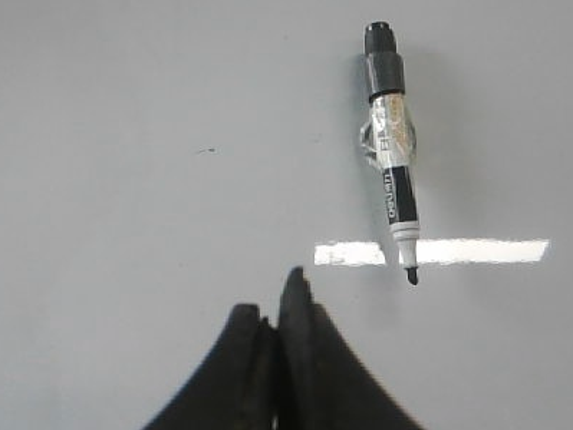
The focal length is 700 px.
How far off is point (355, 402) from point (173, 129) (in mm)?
306

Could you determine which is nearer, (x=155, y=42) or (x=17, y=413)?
(x=17, y=413)

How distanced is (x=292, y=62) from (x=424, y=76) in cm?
7.3

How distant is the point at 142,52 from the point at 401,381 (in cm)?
22.3

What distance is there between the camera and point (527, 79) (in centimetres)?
38.6

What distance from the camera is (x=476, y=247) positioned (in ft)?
1.223

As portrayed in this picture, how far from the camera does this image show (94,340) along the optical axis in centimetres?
36.1

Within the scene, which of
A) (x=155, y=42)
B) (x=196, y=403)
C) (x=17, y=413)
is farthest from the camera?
(x=155, y=42)

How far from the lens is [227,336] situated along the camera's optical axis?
0.112 m

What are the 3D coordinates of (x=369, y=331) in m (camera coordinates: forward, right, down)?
(0.366, 0.043, 0.060)

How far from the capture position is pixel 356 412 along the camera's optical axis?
0.085 m

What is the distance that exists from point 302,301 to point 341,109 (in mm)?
275

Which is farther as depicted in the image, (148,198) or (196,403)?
(148,198)

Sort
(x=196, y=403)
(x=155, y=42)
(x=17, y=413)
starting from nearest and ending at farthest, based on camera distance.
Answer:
(x=196, y=403) < (x=17, y=413) < (x=155, y=42)

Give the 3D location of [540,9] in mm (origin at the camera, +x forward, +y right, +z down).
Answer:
(391, 141, -115)

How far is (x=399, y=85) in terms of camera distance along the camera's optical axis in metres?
0.359

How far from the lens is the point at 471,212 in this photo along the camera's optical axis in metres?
0.375

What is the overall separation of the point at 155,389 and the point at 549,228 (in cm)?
22.1

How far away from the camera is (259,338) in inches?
4.42

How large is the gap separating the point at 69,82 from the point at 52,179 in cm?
5.4

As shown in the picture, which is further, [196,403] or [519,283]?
[519,283]

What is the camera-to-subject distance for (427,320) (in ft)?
1.205

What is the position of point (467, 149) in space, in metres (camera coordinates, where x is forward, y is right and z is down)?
(0.380, 0.098, -0.035)
